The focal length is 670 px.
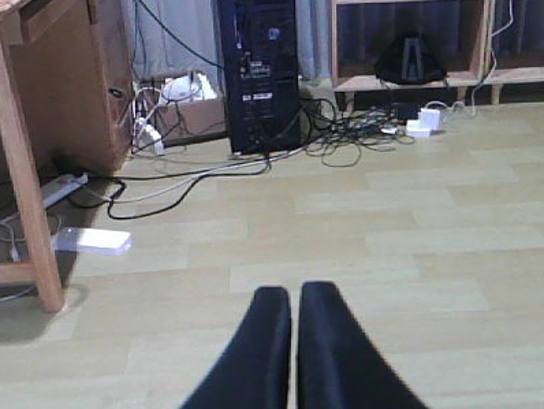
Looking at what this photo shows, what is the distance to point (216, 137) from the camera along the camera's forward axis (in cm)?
251.2

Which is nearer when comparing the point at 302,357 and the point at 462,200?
the point at 302,357

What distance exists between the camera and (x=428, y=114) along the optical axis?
2.464m

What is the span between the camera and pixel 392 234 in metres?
1.877

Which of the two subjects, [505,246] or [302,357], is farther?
[505,246]

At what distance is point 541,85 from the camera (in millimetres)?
2832

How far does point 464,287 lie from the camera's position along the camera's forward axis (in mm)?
1648

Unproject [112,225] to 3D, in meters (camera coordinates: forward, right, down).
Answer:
(2.002, -0.464, 0.059)

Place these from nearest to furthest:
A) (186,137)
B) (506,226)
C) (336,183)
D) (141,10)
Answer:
(506,226) → (336,183) → (186,137) → (141,10)

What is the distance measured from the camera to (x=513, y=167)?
7.226 feet

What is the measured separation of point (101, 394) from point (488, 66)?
193.2 centimetres

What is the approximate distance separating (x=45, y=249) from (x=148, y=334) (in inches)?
12.00

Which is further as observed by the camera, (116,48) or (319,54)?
(319,54)

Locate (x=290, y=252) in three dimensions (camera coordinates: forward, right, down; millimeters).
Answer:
(1825, 49, 128)

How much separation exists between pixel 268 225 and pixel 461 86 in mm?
1155

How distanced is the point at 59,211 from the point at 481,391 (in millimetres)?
1336

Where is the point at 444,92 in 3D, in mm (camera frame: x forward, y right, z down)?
(2731, 707, -458)

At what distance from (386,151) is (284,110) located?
1.262 ft

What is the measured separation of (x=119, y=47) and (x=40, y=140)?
16.48 inches

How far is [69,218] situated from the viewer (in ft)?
6.741

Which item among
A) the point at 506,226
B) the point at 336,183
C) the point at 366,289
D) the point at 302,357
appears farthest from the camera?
the point at 336,183

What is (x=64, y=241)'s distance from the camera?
1919mm

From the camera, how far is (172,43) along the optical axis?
2.892 m
